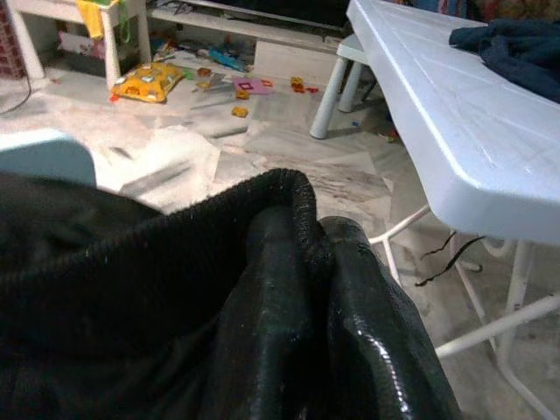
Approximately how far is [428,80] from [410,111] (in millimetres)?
79

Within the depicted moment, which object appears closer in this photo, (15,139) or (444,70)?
(15,139)

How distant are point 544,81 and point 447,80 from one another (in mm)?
128

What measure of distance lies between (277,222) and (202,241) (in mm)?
23

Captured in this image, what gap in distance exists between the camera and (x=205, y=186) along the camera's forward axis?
1.330 meters

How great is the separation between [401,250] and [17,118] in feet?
5.282

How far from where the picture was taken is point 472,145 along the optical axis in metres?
0.293

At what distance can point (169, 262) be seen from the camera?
91 millimetres

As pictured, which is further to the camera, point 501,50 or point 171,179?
point 171,179

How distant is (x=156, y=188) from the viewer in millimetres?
1274

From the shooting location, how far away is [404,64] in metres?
0.449

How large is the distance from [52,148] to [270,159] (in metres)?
1.199

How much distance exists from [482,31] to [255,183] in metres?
0.595

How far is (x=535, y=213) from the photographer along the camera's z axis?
0.260m

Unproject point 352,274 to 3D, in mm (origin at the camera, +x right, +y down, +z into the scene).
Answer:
(13, 12, 64)

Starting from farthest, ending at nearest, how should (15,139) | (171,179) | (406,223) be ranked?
(171,179)
(406,223)
(15,139)

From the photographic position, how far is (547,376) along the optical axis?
97.1 centimetres

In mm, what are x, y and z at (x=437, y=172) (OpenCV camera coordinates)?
(127, -30, 289)

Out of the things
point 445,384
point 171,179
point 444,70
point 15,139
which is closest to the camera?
point 445,384

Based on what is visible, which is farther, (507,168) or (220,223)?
(507,168)

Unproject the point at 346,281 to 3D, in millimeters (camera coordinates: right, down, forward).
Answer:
(11, 13, 62)

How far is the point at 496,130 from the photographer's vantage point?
324 millimetres

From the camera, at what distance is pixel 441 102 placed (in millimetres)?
359
